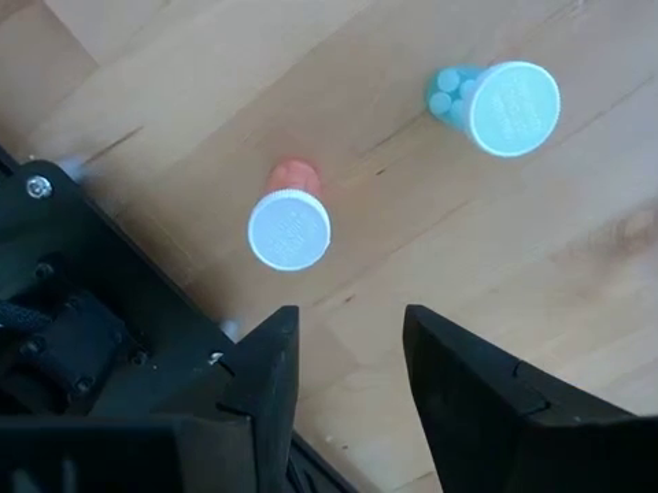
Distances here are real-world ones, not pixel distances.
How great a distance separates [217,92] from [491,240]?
14.2cm

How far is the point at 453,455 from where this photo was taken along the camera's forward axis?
0.08 m

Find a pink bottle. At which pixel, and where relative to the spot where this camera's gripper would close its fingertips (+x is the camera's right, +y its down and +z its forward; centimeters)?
[291, 226], offset (-1.6, -2.6, 3.0)

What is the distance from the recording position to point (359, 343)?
240mm

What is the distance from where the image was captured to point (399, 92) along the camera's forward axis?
0.606ft

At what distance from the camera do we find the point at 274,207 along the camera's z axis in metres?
0.14

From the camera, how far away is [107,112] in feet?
0.60

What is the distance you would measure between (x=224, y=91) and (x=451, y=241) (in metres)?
0.12

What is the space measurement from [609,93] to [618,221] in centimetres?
6.1

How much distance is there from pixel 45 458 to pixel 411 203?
0.19m

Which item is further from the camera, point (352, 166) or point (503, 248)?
point (503, 248)

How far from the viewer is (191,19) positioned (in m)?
0.17

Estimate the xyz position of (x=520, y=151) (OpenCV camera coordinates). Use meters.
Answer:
(0.056, -0.028, 0.133)

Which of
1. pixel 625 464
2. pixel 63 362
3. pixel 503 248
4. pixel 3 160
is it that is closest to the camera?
pixel 625 464

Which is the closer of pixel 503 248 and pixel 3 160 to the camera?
pixel 3 160

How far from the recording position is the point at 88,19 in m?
0.17

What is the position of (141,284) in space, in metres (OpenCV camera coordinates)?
(-0.081, 0.016, 0.188)

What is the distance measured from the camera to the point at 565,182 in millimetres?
205
